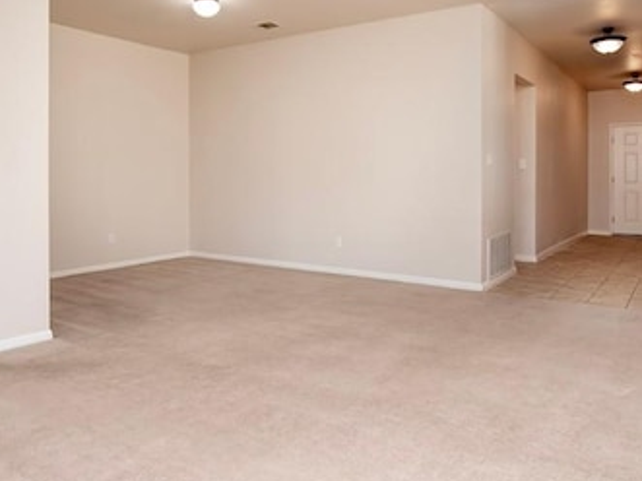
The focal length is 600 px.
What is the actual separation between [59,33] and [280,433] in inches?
210

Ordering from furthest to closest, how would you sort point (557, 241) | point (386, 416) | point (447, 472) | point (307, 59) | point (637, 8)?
1. point (557, 241)
2. point (307, 59)
3. point (637, 8)
4. point (386, 416)
5. point (447, 472)

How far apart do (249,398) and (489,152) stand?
155 inches

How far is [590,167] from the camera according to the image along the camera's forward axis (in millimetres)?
11049

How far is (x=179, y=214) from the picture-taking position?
7.89 m

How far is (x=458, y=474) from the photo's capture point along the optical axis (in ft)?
7.81

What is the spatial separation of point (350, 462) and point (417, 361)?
1358mm

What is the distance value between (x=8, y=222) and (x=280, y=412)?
2.15m

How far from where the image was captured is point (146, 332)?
425 centimetres

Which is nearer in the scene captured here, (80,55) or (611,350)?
(611,350)

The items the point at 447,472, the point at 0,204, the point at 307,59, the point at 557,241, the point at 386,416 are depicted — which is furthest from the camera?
the point at 557,241

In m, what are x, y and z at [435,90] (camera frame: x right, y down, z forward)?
(1.12, -1.50, 5.97)

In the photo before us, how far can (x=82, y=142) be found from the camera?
651cm

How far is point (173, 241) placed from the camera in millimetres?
7829

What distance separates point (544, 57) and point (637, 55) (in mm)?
1123

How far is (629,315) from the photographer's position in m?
4.99

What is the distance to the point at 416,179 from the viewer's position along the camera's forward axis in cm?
622

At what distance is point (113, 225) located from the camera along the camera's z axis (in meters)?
6.95

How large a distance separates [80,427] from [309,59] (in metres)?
5.10

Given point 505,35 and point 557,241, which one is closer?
point 505,35

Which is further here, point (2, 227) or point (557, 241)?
point (557, 241)

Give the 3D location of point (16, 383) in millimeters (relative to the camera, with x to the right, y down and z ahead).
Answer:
(-1628, 754, 3192)

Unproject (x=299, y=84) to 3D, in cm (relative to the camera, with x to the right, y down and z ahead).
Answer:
(-26, -182, 688)
